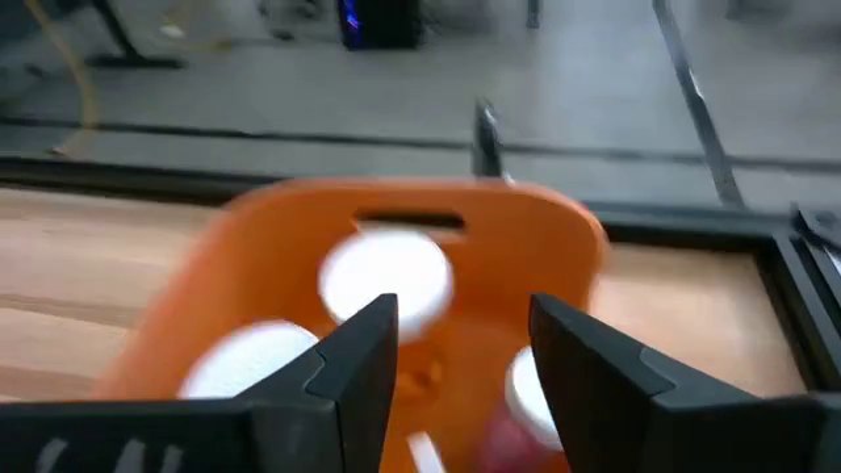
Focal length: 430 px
In a straight line, is the orange bin @ (523, 250) within 15 centimetres of where the gripper's fingertips are? Answer: yes
Which way should the gripper move sideways to line up with the white cap @ (384, 262), left or right? Answer: left
